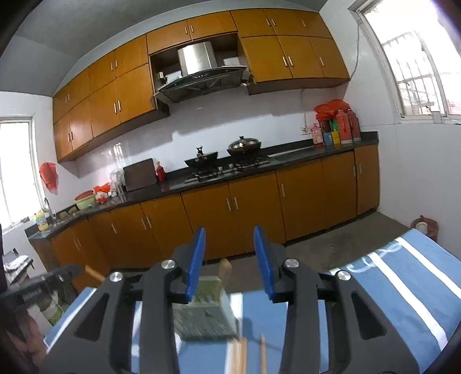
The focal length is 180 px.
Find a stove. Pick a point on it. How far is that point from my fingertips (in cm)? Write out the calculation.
Where the fingertips would meet: pixel (231, 236), depth ≈ 12.9 cm
Stove: pixel (213, 173), depth ≈ 147.8 cm
Forward = object depth - fingertip depth = 147.8 - 12.9 = 134.9 cm
Right of the fingertips ≈ -13.7 cm
Down from the fingertips ≈ -15.8 cm
Total distance = √(forward² + right² + down²) = √(134.9² + (-13.7)² + (-15.8)²) = 136.5 cm
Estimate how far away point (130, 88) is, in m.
1.31
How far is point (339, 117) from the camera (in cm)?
142.1
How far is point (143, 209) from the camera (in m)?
1.36
